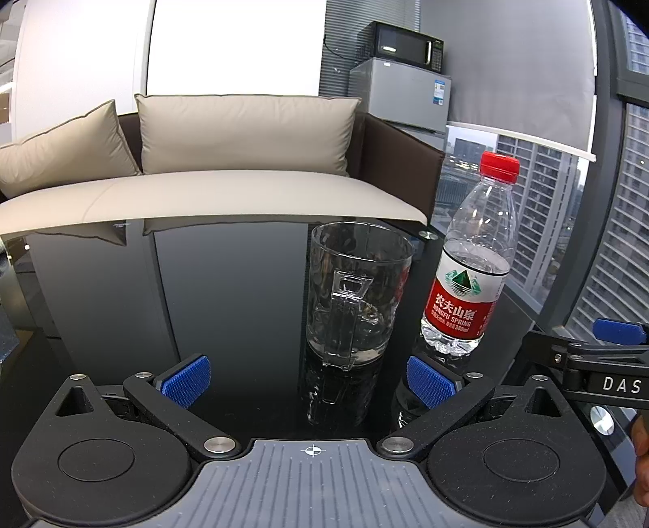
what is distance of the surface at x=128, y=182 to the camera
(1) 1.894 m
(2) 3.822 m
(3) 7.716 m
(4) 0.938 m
(4) 0.938 m
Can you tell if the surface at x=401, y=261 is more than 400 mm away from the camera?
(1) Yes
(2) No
(2) No
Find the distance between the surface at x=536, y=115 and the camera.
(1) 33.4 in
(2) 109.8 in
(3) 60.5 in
(1) 33.4 in
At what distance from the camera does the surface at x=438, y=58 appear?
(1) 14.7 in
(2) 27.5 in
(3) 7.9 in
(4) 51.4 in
(4) 51.4 in
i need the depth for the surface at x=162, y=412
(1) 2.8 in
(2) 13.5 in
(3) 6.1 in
(1) 2.8 in
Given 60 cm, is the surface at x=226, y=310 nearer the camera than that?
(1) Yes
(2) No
(1) Yes
